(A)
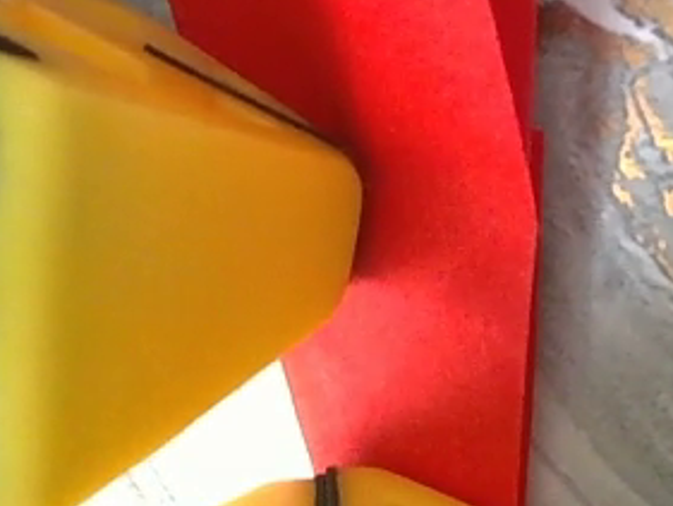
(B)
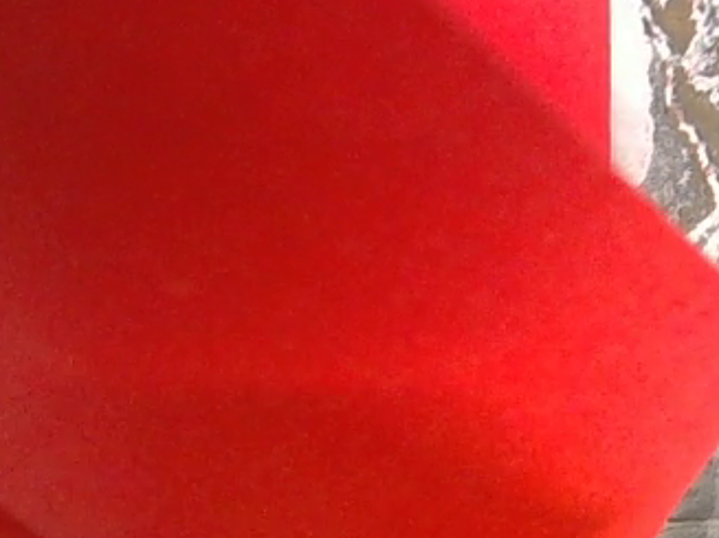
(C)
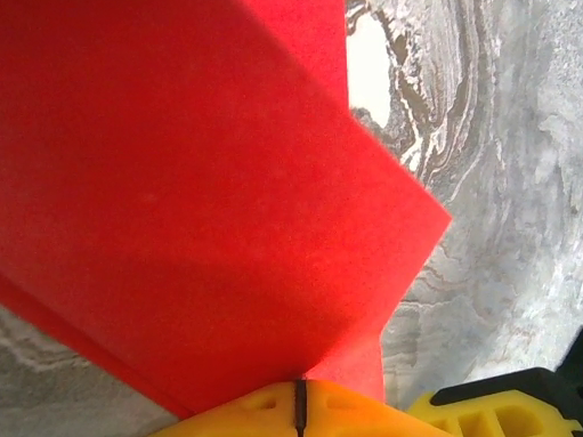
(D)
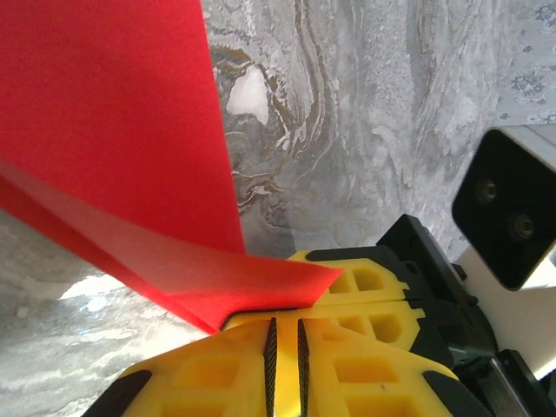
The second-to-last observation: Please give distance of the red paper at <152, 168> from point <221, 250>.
Approximately 1.7 cm.
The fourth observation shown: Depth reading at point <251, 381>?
Approximately 6.0 cm.
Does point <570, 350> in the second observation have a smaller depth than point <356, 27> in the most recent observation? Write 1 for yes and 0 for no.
1
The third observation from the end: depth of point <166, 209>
Approximately 5.5 cm.
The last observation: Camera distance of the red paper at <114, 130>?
Approximately 8.0 cm.
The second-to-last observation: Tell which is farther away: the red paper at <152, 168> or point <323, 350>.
Point <323, 350>.
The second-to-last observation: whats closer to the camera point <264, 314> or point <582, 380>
Point <264, 314>.
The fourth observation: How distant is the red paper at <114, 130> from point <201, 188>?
Approximately 3.3 cm.
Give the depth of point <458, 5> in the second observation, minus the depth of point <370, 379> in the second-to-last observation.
-5.0 cm.
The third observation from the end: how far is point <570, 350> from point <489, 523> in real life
Approximately 1.8 cm.
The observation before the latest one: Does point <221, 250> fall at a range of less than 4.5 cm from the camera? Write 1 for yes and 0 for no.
0
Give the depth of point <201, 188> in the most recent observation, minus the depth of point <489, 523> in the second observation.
2.9 cm.
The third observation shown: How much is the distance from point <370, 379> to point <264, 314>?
Approximately 5.1 cm.
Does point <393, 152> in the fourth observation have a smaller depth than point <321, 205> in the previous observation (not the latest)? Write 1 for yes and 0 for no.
0
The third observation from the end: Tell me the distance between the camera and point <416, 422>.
Approximately 7.0 cm.
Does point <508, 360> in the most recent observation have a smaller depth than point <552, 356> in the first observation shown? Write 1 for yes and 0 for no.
0
